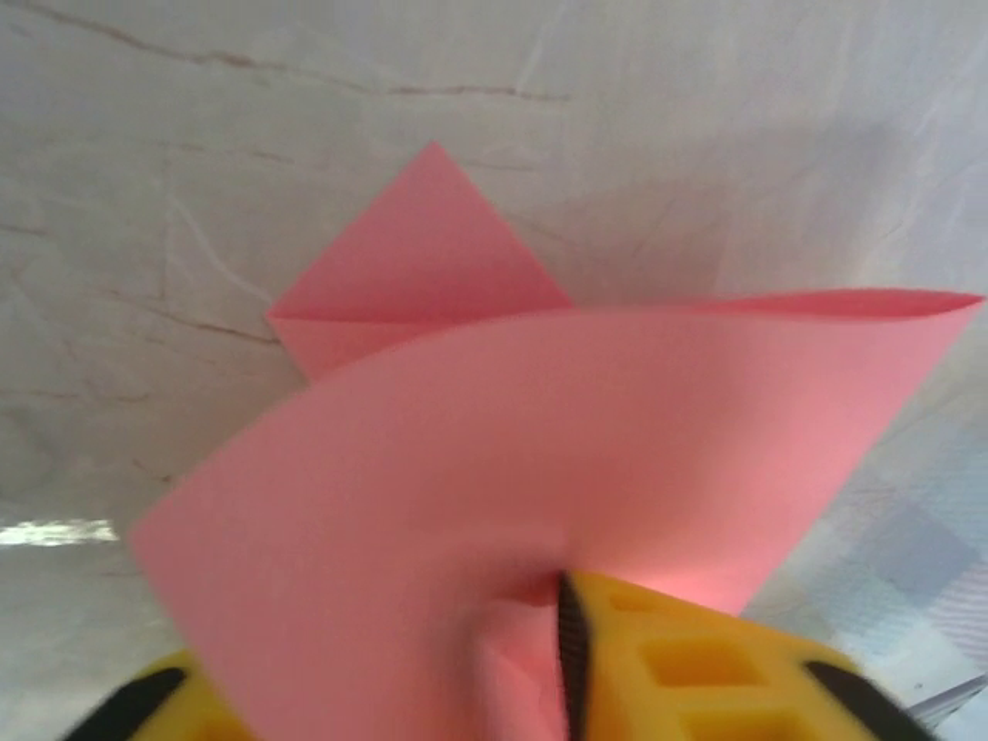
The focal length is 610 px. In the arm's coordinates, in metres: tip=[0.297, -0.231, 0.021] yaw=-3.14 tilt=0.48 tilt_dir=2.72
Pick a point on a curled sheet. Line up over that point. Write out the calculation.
Curled sheet: pixel (420, 539)
Where the gripper would land: (490, 602)
Offset right in the image ≈ -0.010 m
Offset up in the image ≈ 0.024 m
Image right, in the arm's axes = (cos(yaw), sin(yaw)) = (cos(-3.14), sin(-3.14)) = (-1.000, -0.002)
Image up, in the arm's axes = (-sin(yaw), cos(yaw)) = (0.002, -1.000)
Move = offset right × image right + offset up × image up = -0.010 × (-1.000, -0.002) + 0.024 × (0.002, -1.000) = (0.010, -0.024) m
New position = tip + move = (0.297, -0.231) + (0.010, -0.024) = (0.307, -0.255) m
Distance to move = √(0.010² + (-0.024)²) = 0.026 m
Already lined up (within 0.02 m)? 0.026 ≥ 0.02, so no
